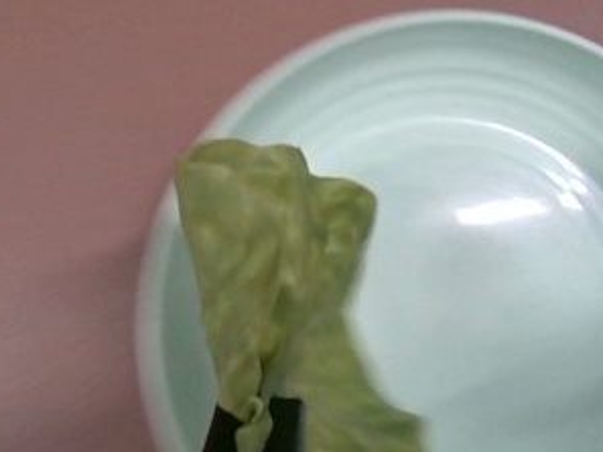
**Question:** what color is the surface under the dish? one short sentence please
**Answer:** the surface is a dusty pinkish brown.

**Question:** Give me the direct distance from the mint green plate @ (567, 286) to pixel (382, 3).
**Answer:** 11.4 cm.

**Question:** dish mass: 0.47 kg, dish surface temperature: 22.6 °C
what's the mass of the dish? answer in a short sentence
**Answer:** the dish has a mass of 0.47 kg.

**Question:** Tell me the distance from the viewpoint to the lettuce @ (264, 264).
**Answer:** 15.3 cm.

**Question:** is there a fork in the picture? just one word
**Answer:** no

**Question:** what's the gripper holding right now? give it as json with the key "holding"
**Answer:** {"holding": "lettuce leaf"}

